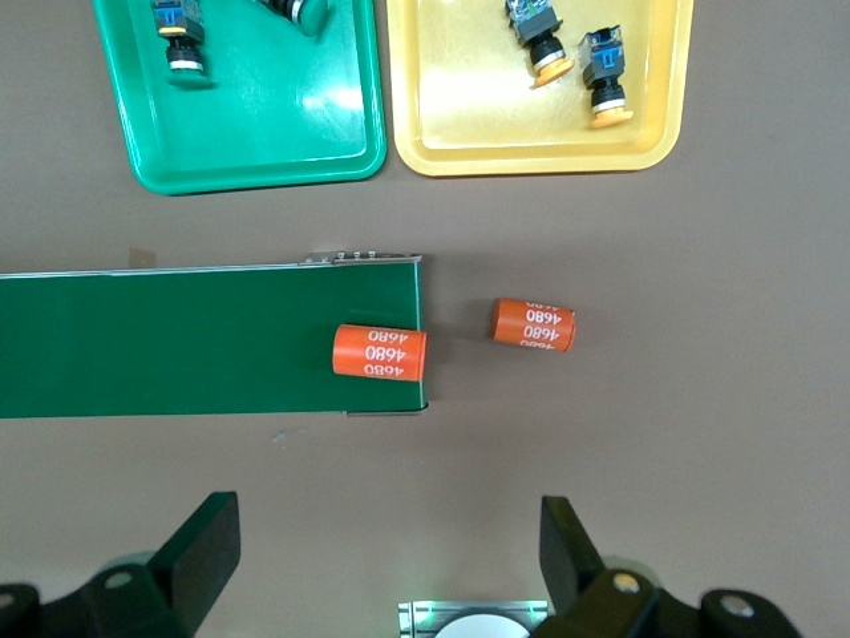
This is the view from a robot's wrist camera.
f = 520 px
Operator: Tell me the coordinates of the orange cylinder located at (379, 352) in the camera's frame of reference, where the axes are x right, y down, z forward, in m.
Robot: (-0.045, 0.029, 0.473)
